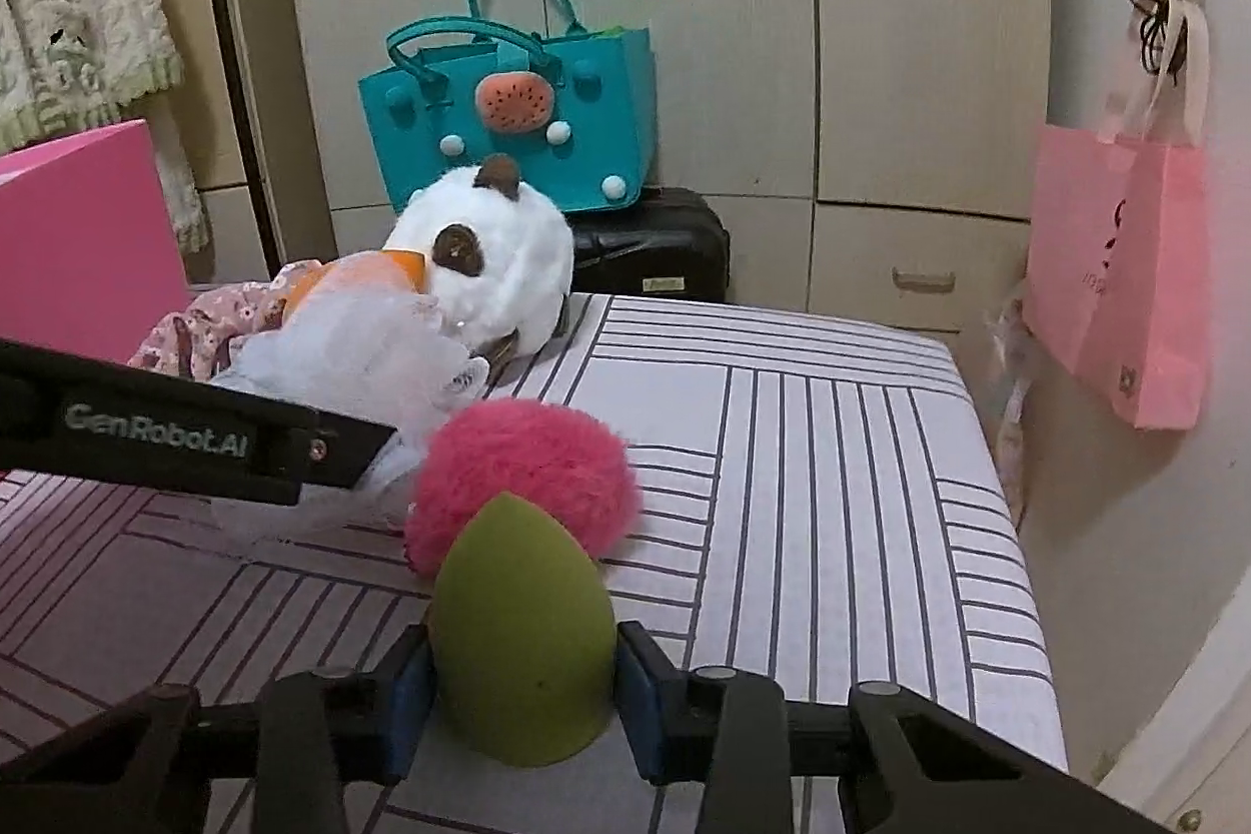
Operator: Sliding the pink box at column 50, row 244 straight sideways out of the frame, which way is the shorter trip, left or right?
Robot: left
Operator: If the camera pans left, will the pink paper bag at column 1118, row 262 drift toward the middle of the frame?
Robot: no
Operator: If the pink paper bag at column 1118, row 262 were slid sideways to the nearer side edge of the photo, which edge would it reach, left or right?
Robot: right
